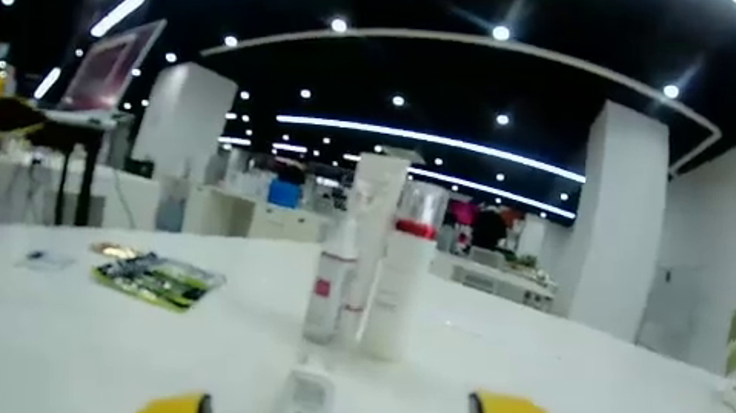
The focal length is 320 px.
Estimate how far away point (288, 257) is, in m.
0.696
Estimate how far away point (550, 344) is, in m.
0.501
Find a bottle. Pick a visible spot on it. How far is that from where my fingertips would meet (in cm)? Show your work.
Where the fingertips would meet: pixel (368, 387), depth ≈ 12.8 cm
Bottle: pixel (337, 261), depth ≈ 28.0 cm
Ahead = object depth − fingertip depth = 28.0 − 12.8 = 15.2 cm
Right of the fingertips ≈ -1.5 cm
Down from the fingertips ≈ -5.0 cm
Distance = √(ahead² + right² + down²) = √(15.2² + (-1.5)² + (-5.0)²) = 16.1 cm
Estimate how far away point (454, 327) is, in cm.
47.7
